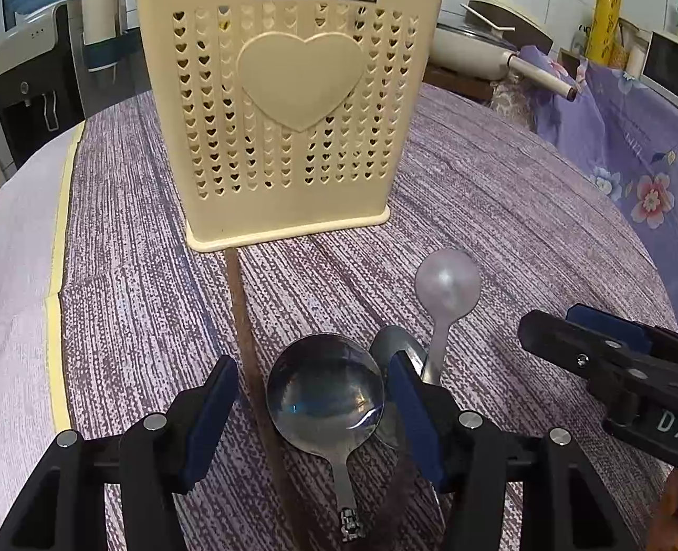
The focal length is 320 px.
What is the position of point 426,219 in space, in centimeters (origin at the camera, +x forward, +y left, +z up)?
(22.1, -6.3, 4.0)

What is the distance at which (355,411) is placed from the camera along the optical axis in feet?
0.376

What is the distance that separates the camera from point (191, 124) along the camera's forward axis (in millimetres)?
122

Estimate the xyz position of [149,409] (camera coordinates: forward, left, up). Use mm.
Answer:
(113, 81, -59)

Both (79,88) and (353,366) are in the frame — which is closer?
(353,366)

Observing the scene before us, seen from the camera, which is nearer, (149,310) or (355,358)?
(355,358)

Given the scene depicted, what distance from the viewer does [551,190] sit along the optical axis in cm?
29.2

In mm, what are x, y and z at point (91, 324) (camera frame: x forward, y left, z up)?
(135, 132, -27)

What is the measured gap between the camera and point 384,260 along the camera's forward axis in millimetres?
189

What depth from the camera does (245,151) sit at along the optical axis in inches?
5.67

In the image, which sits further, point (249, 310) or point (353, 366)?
point (249, 310)

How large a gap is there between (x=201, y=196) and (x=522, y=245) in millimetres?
222

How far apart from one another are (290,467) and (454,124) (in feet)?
1.349

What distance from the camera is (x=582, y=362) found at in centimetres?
9.2

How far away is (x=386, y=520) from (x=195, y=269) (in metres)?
0.158

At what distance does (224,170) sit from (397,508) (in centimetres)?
17.2

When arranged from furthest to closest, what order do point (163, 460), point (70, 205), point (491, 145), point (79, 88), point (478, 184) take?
point (79, 88)
point (491, 145)
point (478, 184)
point (70, 205)
point (163, 460)

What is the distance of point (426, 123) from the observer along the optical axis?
13.99 inches

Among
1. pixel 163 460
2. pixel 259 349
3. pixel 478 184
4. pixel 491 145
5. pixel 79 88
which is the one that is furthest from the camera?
pixel 79 88

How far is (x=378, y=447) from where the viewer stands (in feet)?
0.386

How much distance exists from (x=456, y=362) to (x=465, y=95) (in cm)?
75.9

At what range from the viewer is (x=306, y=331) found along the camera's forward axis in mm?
151

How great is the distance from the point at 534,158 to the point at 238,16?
391 mm
